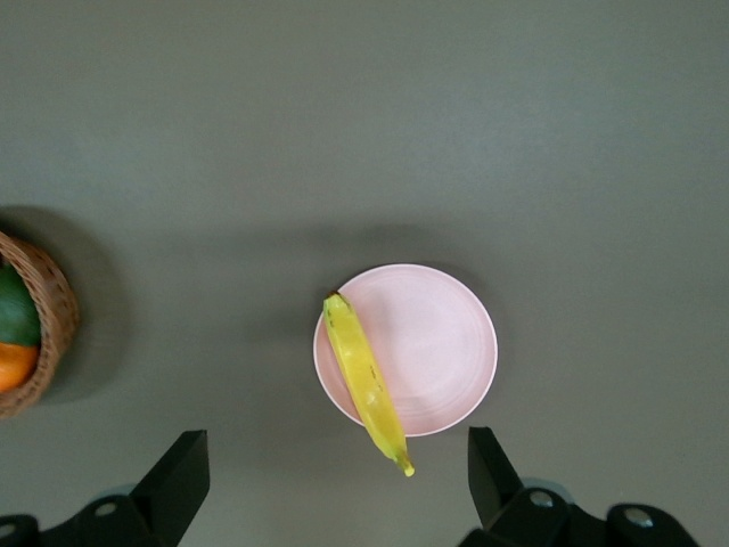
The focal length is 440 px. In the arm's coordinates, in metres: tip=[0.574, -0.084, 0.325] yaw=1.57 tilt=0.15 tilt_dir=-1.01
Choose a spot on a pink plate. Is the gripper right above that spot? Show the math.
Pink plate: pixel (428, 329)
Where the gripper would land: (390, 275)
Offset right in the picture ≈ 0.041 m
Offset up in the picture ≈ -0.062 m
Picture right, in the arm's axes = (cos(yaw), sin(yaw)) = (cos(1.57), sin(1.57)) = (0.001, 1.000)
Picture up, in the arm's axes = (-sin(yaw), cos(yaw)) = (-1.000, 0.001)
Move = offset right × picture right + offset up × picture up = 0.041 × (0.001, 1.000) + (-0.062) × (-1.000, 0.001) = (0.062, 0.041) m
Target = tip + move = (0.574, -0.084) + (0.062, 0.041) = (0.636, -0.043) m
Distance to move = √(0.062² + 0.041²) = 0.074 m
Lined up (within 0.02 m)? 0.074 ≥ 0.02, so no
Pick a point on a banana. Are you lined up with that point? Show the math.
Banana: pixel (358, 365)
Where the gripper would land: (390, 275)
Offset right in the picture ≈ -0.032 m
Offset up in the picture ≈ -0.091 m
Picture right, in the arm's axes = (cos(yaw), sin(yaw)) = (cos(1.57), sin(1.57)) = (0.001, 1.000)
Picture up, in the arm's axes = (-sin(yaw), cos(yaw)) = (-1.000, 0.001)
Move = offset right × picture right + offset up × picture up = -0.032 × (0.001, 1.000) + (-0.091) × (-1.000, 0.001) = (0.091, -0.032) m
Target = tip + move = (0.574, -0.084) + (0.091, -0.032) = (0.665, -0.116) m
Distance to move = √(0.091² + (-0.032)²) = 0.096 m
Lined up (within 0.02 m)? 0.096 ≥ 0.02, so no
